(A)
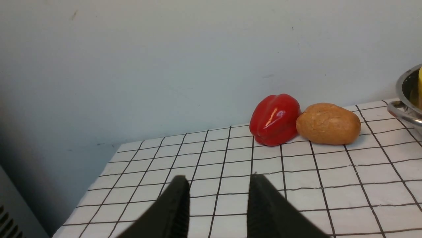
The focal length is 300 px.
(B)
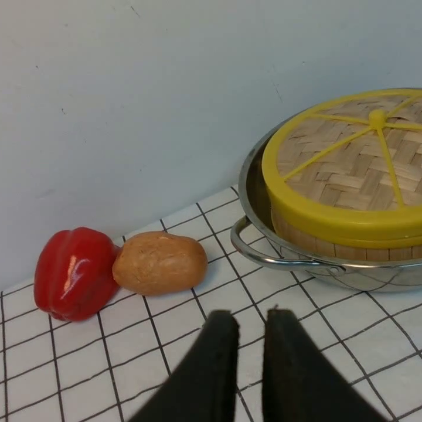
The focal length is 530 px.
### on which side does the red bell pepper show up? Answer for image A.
right

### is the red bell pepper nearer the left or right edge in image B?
left

